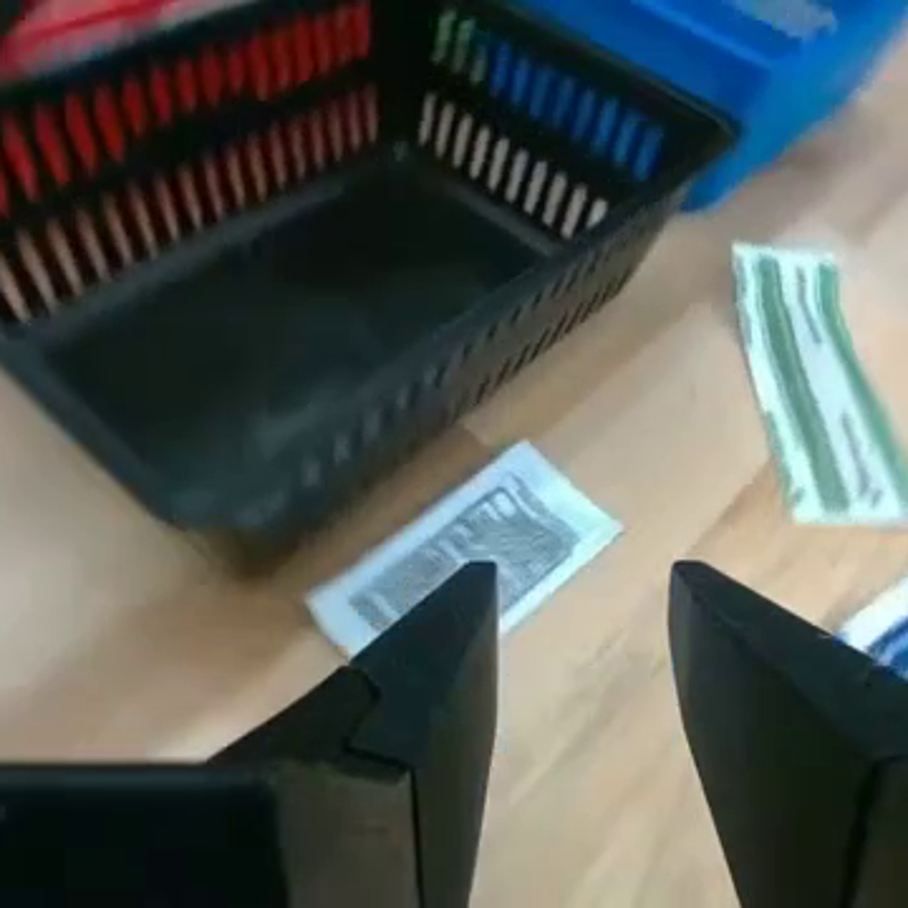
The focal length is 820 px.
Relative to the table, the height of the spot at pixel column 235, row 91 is 1.4 inches.
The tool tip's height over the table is 2.1 inches.
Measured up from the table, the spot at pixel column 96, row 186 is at 1.1 inches.
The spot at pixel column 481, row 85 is 1.3 inches above the table.
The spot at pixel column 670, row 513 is 0.0 inches above the table.
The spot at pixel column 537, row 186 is 0.6 inches above the table.
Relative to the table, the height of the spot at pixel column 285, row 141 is 0.7 inches.
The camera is 5.9 inches above the table.
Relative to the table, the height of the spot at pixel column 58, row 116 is 1.7 inches.
